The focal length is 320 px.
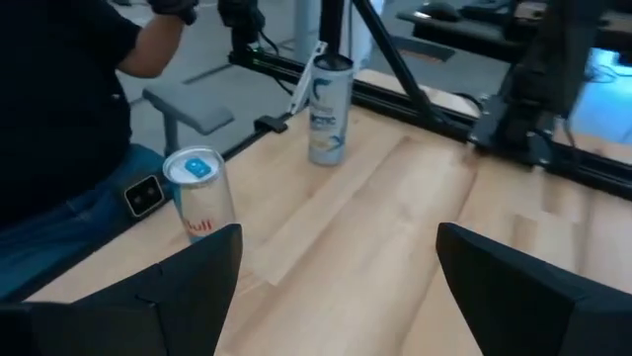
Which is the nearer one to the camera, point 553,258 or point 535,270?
point 535,270

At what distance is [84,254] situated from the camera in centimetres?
35.8

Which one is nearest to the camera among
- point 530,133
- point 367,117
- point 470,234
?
point 470,234

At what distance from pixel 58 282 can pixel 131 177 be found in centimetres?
13.1

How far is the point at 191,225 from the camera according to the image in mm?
299

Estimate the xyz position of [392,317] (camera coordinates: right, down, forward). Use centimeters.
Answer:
(8.0, 13.9, 32.4)

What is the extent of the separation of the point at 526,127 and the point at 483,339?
53.2 centimetres

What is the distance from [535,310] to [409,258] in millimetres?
328

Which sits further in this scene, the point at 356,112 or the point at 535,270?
the point at 356,112

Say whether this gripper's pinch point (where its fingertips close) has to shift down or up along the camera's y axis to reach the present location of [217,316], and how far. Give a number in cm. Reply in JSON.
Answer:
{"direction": "down", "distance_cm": 1.8}

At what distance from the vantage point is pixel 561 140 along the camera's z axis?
1.924 ft

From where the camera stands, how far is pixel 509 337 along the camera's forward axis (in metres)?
0.074

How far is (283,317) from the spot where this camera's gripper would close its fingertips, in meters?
0.244

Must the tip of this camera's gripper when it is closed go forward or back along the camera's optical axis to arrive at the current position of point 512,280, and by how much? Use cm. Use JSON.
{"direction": "back", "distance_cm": 3.7}

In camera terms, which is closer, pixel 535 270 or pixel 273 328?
pixel 535 270

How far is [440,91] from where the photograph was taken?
721 millimetres

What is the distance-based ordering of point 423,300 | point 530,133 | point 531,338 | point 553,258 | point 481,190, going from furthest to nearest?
point 530,133
point 481,190
point 553,258
point 423,300
point 531,338

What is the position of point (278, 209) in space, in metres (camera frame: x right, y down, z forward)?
(-0.046, 0.038, 0.428)

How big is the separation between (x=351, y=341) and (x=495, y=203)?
0.976 feet

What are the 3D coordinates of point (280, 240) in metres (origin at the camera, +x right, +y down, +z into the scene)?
(-0.039, 0.073, 0.390)

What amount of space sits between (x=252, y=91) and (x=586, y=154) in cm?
213.5

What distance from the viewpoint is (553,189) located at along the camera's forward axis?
487 mm

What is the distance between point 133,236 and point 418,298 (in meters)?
0.334

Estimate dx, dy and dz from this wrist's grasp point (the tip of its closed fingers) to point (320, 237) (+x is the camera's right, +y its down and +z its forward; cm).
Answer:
(-0.2, 5.2, 28.7)

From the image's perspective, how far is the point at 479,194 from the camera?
18.55 inches

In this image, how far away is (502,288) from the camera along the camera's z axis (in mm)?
76

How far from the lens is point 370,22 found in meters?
0.552
